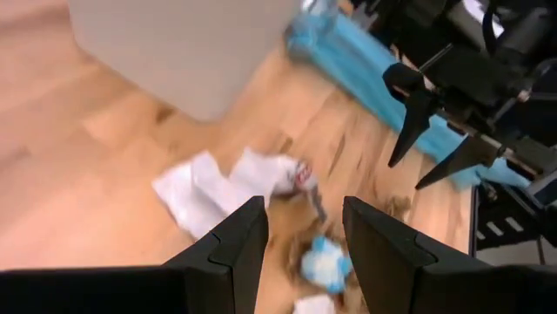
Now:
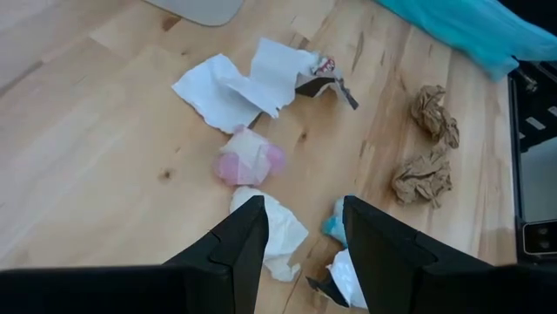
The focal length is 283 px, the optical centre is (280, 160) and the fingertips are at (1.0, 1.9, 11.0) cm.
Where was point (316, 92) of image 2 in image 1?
[290, 199]
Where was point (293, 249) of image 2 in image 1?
out of view
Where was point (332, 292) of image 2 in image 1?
out of view
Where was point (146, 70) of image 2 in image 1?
[130, 163]
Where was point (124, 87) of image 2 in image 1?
[104, 181]
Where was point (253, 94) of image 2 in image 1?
[227, 202]
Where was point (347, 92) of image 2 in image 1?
[318, 203]
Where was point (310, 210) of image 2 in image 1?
out of view
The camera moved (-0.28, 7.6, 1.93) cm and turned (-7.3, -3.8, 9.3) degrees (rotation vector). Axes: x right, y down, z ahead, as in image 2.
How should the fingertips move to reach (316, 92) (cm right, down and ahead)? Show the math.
Same point in image 1: (290, 199)
Lens distortion: small
With the camera's turn undone = (290, 199) rotated by (7.3, 3.8, -9.3) degrees = (312, 159)
Parallax in y = 159 - 92 = 67 px
Pixels from centre = 159 - 160 = -1 px
Depth = (focal length × move down - pixels from centre × move ahead) / parallax = (283 × 7.6 - (-1) × 1.93) / 67 = (2150.8 - (-1.93)) / 67 = 2152.73 / 67 = 32.1 cm
Right of the camera = (x - centre x) × depth / focal length = (316 - 280) × 32.1 / 283 = 4.1 cm
Down from the camera = (y - centre y) × depth / focal length = (92 - 160) × 32.1 / 283 = -7.7 cm
Offset = (right, down, depth) - fingertips = (4.1, -7.7, 32.1) - (1.0, 1.9, 11.0) = (3.1, -9.6, 21.1) cm
Between the fingers? no
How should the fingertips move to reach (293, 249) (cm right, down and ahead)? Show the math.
Same point in image 1: out of view, so can't triangulate
Estimated depth ≈ 22.5 cm
Right of the camera = (x - centre x) × depth / focal length = (293 - 280) × 22.5 / 283 = 1.0 cm
Down from the camera = (y - centre y) × depth / focal length = (249 - 160) × 22.5 / 283 = 7.1 cm
Offset = (right, down, depth) - fingertips = (1.0, 7.1, 22.5) - (1.0, 1.9, 11.0) = (0.0, 5.2, 11.5) cm
Between the fingers? no
